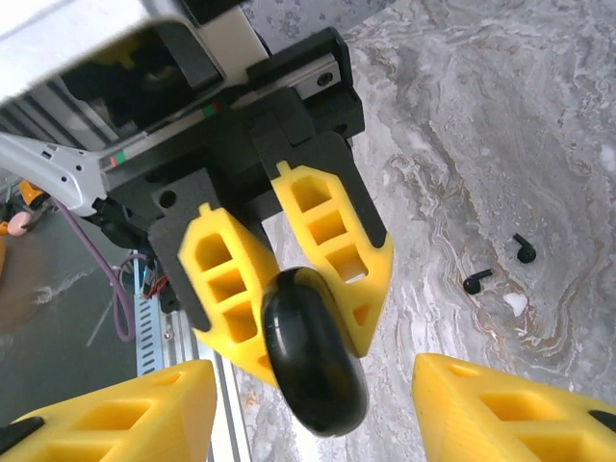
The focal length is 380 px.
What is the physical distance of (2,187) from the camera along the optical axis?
0.834 meters

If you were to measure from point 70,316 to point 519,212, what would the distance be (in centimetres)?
61.9

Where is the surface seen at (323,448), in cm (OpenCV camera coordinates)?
(1.3, 20.0, 34.5)

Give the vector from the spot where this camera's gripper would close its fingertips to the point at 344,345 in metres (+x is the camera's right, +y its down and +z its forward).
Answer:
(0.008, -0.006, 0.005)

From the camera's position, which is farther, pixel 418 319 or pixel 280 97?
pixel 418 319

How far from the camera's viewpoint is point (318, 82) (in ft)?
0.426

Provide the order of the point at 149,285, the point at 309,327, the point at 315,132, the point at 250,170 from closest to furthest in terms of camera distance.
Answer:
the point at 309,327, the point at 315,132, the point at 250,170, the point at 149,285

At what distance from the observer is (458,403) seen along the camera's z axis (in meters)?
0.067

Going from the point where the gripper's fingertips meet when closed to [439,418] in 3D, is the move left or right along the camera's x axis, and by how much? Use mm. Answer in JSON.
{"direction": "right", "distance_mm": 26}

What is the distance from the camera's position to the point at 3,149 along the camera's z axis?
37.4 cm

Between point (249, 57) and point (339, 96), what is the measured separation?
3.4 centimetres

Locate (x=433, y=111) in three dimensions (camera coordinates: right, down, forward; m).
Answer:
(0.162, -0.157, 0.488)

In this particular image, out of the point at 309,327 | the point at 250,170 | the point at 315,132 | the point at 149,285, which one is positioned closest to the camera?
the point at 309,327

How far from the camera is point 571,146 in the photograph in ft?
1.291

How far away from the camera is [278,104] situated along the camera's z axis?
0.390ft

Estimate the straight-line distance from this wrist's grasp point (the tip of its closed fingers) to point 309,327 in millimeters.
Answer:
11

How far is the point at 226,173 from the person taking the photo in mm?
133

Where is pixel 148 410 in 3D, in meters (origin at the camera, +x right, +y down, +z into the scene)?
(-0.029, 0.032, 0.067)

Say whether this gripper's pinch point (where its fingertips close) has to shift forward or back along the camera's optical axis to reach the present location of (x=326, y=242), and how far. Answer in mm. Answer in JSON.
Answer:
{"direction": "forward", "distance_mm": 21}

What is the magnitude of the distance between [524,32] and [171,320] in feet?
1.963

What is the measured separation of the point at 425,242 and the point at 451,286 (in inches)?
2.23

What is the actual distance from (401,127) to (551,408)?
1.537 ft

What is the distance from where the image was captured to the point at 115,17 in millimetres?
72

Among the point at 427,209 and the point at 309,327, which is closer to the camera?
the point at 309,327

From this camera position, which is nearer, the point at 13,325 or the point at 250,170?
the point at 250,170

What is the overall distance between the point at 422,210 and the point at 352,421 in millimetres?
353

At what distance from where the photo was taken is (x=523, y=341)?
0.326m
